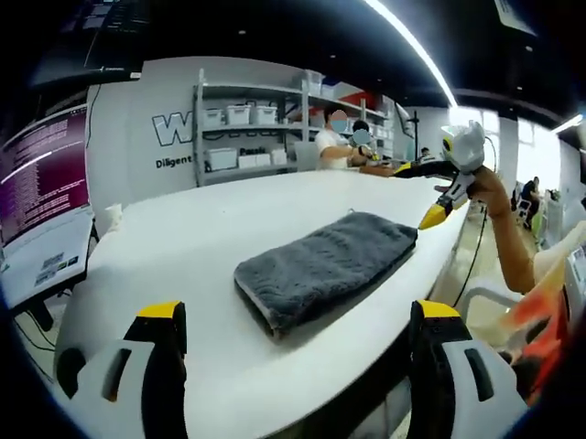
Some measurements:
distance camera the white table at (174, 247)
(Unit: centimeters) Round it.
It's roughly 40cm from the lens.
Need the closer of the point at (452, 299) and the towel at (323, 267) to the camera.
The closer one is the towel at (323, 267).
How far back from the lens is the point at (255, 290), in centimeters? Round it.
Its depth is about 23cm.
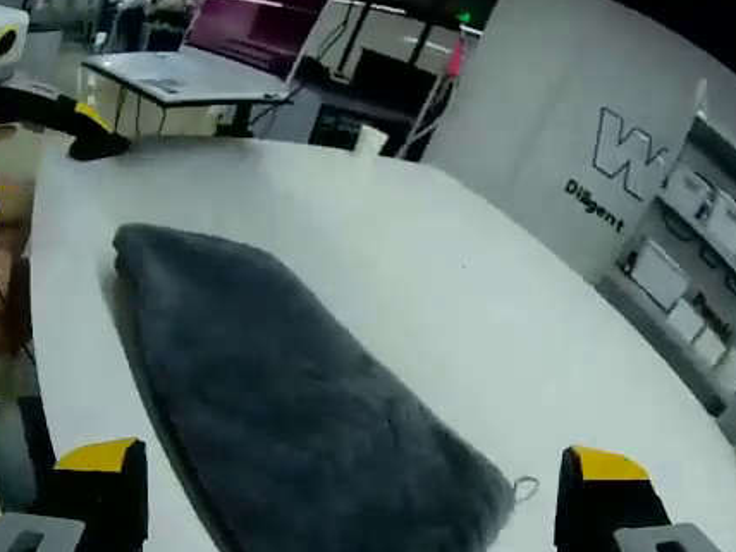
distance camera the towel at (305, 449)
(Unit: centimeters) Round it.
It's roughly 20cm from the lens.
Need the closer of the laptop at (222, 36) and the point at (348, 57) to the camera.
The closer one is the laptop at (222, 36).
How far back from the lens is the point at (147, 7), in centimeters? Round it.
Its depth is about 265cm.
